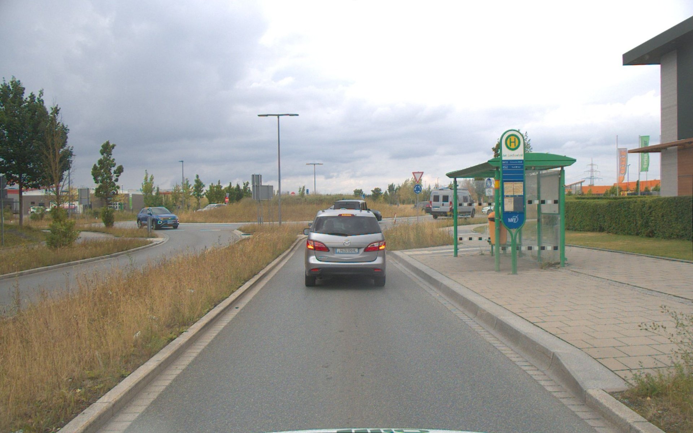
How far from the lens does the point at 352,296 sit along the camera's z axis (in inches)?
432

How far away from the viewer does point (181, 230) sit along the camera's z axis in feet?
135

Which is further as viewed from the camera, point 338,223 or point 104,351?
point 338,223

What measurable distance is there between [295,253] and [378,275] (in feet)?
36.6

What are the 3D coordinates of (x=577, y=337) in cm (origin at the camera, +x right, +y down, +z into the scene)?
(247, 130, 637)

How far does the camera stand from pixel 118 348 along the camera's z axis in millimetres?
5770

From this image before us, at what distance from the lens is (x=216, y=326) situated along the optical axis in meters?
7.87

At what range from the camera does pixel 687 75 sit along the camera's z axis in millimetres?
29255

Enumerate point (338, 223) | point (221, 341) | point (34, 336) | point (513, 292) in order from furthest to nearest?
point (338, 223) → point (513, 292) → point (221, 341) → point (34, 336)

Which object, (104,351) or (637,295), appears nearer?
(104,351)

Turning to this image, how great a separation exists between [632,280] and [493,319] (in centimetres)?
371

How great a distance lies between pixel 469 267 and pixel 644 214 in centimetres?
1111

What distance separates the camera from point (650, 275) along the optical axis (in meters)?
11.2

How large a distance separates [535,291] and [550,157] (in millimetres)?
4351

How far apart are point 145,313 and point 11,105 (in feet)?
98.9

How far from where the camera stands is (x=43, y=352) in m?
4.98

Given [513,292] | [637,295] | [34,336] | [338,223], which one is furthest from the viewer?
[338,223]

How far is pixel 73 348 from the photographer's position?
5701 mm

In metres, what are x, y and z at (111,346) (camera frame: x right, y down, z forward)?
(-2.52, 1.33, 6.10)

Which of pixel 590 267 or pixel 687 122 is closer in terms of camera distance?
pixel 590 267

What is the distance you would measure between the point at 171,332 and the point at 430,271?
8.07 meters

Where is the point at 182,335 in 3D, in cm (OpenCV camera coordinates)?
(-198, 136, 679)

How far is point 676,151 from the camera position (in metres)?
30.2
